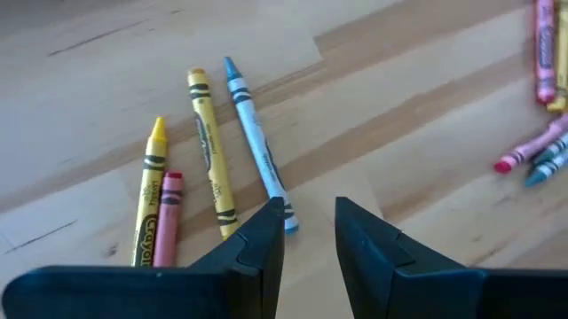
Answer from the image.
Could you estimate how far the point at x=47, y=236 is from the camera? Roughly is fine.
=> Approximately 5in
i need the depth for the point at x=174, y=263
Roughly is fine.
=> Approximately 5in
Camera-to-point at x=485, y=153 range? Roughly is fine.
=> Approximately 7in
does the point at x=30, y=167 exceed 2.5in in distance from the camera
Return a boolean.
=> True
